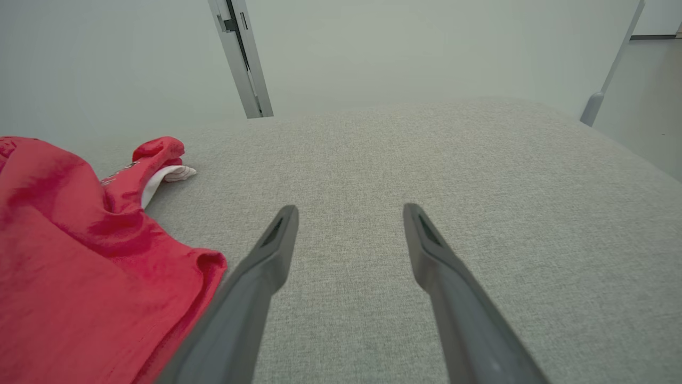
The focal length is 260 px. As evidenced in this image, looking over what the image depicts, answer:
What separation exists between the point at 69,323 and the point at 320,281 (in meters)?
0.155

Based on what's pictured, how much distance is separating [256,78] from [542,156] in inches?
25.42

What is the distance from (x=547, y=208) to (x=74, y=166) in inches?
15.53

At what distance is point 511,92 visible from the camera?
716 millimetres

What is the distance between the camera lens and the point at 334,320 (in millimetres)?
161

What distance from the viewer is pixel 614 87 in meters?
0.703

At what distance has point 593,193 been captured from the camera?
8.83 inches

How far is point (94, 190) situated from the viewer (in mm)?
204

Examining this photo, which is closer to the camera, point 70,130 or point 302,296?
point 302,296

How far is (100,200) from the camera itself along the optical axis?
20.2 centimetres

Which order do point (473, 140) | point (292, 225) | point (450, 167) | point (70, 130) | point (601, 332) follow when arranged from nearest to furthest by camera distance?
point (292, 225), point (601, 332), point (450, 167), point (473, 140), point (70, 130)

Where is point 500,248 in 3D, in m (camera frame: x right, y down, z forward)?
(0.114, 0.041, 0.188)

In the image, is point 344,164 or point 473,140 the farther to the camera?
point 473,140

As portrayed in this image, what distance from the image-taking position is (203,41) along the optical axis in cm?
61.9

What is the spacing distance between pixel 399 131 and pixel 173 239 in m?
0.271

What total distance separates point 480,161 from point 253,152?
25.4 cm

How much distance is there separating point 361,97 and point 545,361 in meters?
0.676

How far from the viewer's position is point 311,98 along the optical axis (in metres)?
0.712

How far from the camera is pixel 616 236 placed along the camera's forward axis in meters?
0.188

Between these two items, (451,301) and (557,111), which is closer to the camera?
(451,301)

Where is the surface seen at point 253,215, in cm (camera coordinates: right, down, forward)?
(-7.7, 2.1, 23.2)

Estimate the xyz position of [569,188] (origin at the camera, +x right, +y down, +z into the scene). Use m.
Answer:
(0.206, -0.003, 0.232)

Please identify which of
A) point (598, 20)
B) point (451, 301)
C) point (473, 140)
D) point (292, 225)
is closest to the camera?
point (451, 301)
